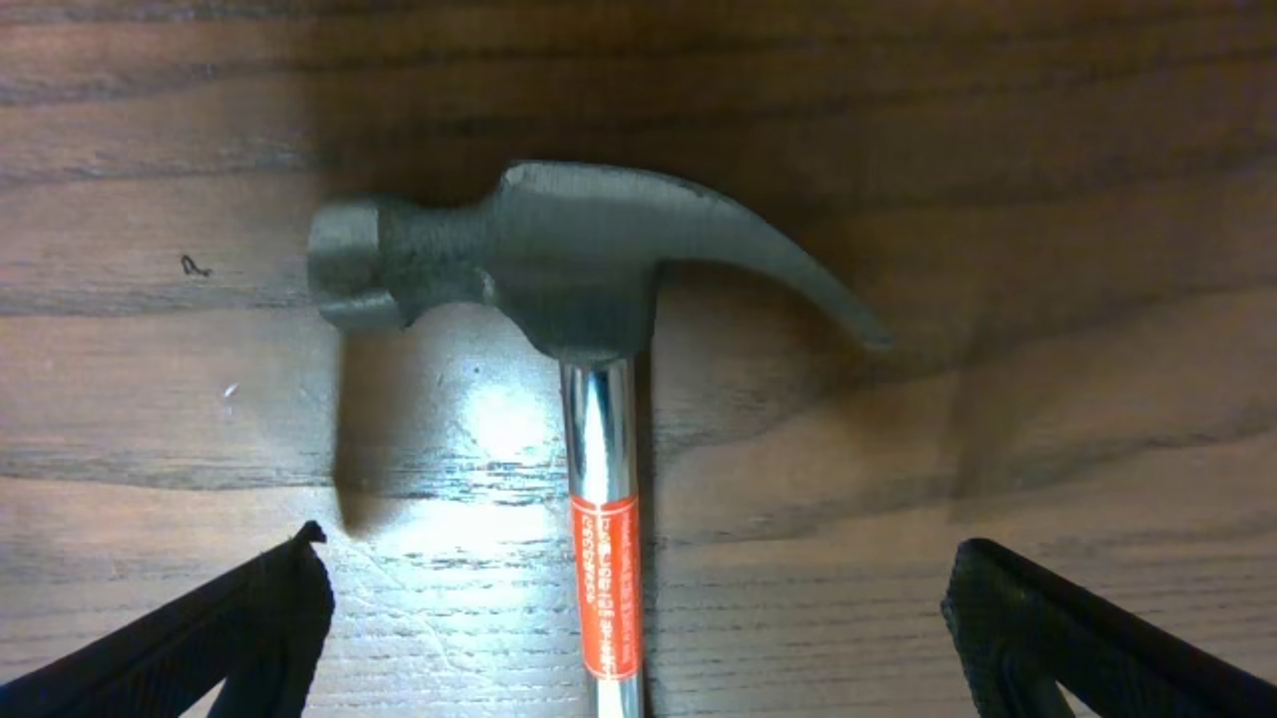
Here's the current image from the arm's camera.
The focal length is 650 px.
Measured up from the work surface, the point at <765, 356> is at 0cm.
